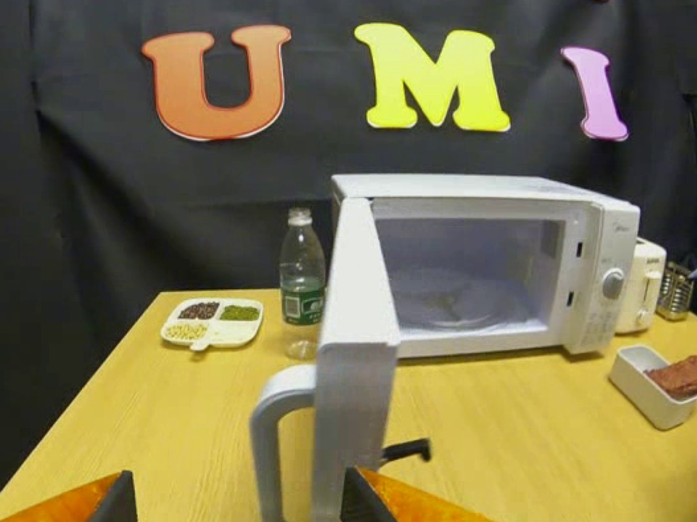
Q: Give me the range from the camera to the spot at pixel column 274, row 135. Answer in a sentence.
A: It's about 31.4 inches away.
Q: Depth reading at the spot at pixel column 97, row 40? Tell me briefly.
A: Looks like 26.0 inches.
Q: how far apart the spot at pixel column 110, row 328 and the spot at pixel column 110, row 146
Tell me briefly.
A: roughly 17.5 inches
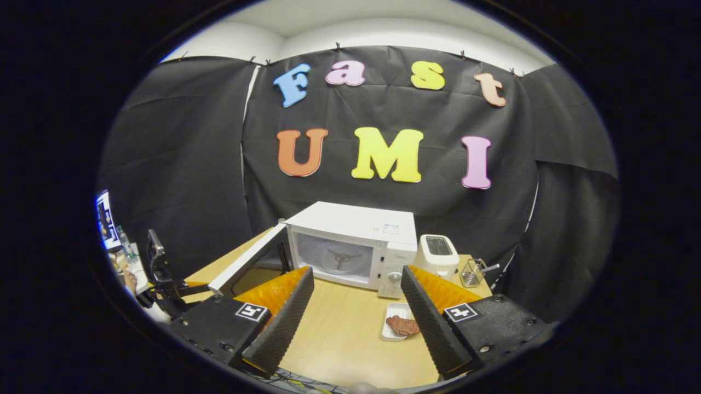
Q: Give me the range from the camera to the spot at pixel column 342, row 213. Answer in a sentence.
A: It's about 25.6 inches away.
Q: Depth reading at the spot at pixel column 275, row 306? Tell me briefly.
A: Looks like 3.2 inches.
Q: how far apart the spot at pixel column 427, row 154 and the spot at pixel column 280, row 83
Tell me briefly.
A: roughly 41.6 inches
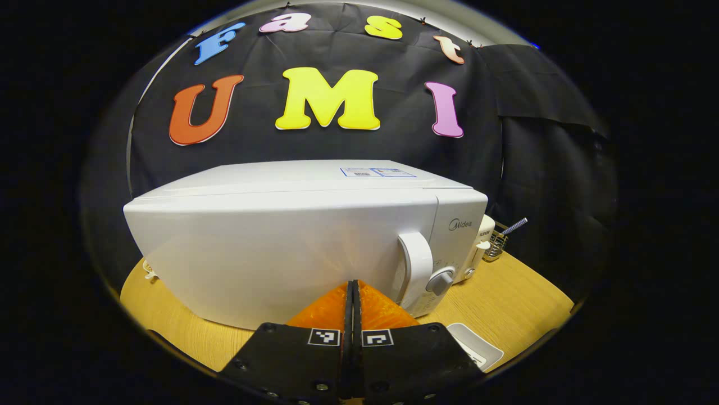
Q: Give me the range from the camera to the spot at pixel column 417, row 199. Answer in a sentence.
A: It's about 5.0 inches away.
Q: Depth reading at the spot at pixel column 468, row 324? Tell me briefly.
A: Looks like 7.7 inches.
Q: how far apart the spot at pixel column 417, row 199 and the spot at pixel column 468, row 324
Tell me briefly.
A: roughly 11.3 inches
